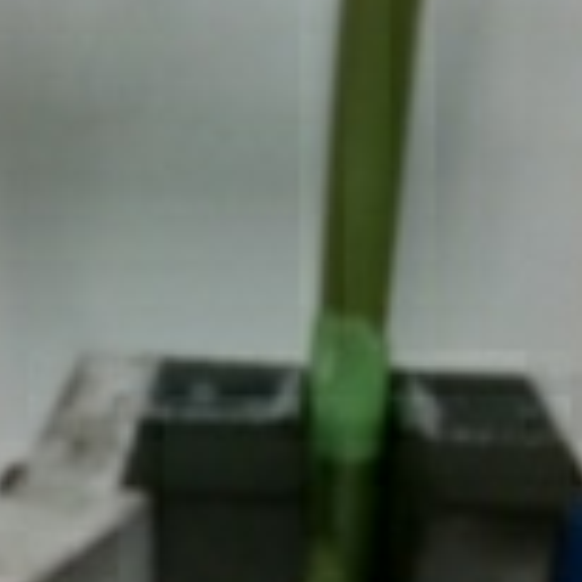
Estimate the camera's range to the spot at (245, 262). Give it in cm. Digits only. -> 20
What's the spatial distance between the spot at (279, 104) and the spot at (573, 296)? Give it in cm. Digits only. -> 8
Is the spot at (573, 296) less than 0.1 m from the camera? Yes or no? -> No
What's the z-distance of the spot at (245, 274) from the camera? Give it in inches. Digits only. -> 8
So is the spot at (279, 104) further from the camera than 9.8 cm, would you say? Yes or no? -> Yes
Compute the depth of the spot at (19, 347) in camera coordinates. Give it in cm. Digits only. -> 21
